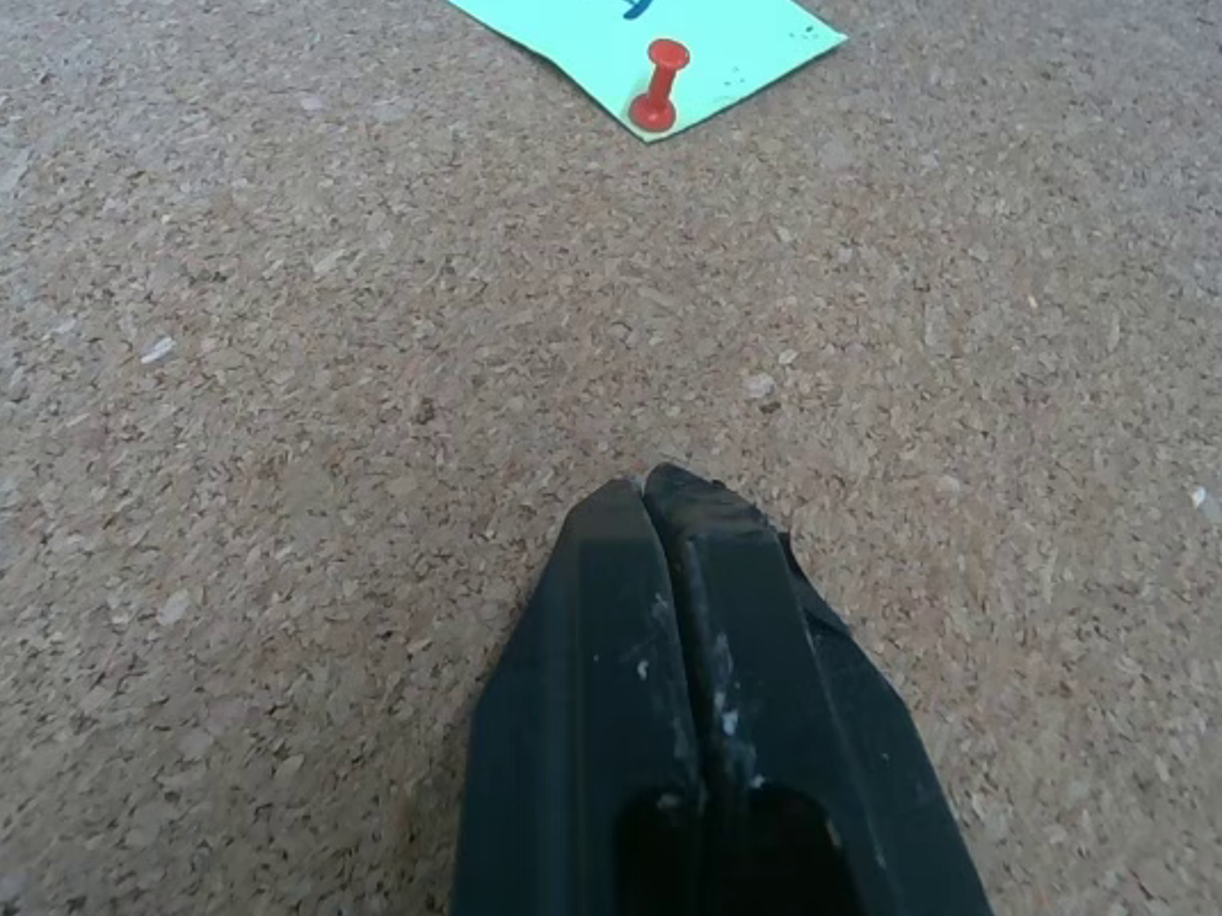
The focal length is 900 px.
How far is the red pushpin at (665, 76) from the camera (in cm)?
14.1
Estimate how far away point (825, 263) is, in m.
0.134
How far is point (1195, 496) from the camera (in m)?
0.115
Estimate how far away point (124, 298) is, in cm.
11.8
